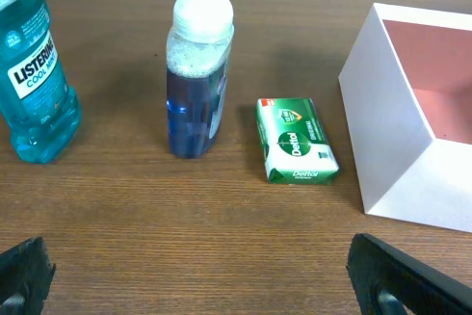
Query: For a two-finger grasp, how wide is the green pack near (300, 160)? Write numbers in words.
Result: Six centimetres.
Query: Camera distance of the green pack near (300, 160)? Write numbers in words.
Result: Twenty-six centimetres.
